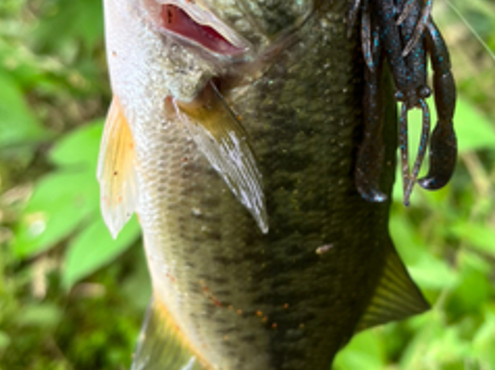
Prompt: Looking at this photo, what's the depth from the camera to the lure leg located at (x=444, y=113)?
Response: roughly 0.181m

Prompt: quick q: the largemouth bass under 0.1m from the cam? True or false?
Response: false

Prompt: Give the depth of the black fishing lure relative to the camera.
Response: roughly 0.177m

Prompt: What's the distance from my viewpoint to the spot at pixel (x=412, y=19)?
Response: roughly 0.174m

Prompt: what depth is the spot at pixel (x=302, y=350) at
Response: roughly 0.217m

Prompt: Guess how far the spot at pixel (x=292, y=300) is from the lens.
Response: roughly 0.208m

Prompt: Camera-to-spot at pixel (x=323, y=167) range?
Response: roughly 0.194m

